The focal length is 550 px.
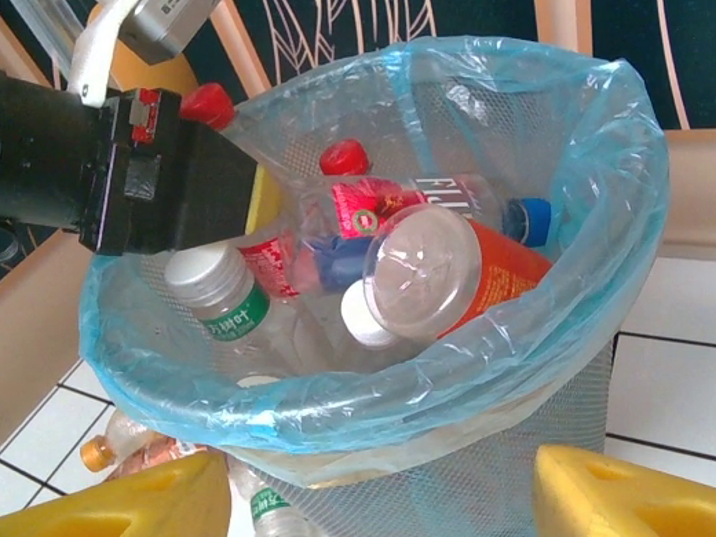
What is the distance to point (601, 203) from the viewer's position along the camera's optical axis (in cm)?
19.4

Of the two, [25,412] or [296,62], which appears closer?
[296,62]

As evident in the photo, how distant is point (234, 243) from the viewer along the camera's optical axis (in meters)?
0.292

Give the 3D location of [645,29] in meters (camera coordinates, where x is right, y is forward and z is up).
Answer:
(0.224, 0.421, 0.187)

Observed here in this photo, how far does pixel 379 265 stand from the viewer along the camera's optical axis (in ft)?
0.793

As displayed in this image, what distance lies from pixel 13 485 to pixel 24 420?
0.092 m

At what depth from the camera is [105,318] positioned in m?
0.226

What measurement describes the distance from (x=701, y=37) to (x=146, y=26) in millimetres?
401

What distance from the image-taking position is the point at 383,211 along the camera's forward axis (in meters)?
0.279

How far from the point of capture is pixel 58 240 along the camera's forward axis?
2.412 feet

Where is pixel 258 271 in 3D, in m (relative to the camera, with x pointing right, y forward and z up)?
(-0.054, 0.296, -0.002)

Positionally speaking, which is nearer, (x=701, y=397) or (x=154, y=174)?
(x=154, y=174)

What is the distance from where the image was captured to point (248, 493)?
45.1 centimetres

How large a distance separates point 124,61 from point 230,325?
1.905 ft

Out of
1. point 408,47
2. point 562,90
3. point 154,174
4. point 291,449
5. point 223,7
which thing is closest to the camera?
point 291,449

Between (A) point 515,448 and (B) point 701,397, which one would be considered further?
(B) point 701,397

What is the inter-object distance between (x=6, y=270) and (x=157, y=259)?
20.98 inches

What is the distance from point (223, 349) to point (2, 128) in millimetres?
140

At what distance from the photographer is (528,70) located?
27.6 centimetres

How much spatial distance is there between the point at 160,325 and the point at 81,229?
5.8 centimetres

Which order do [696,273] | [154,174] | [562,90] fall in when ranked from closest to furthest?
[154,174] → [562,90] → [696,273]

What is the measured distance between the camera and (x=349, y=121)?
363mm

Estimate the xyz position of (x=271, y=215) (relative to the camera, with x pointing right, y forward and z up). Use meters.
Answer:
(-0.044, 0.279, 0.027)
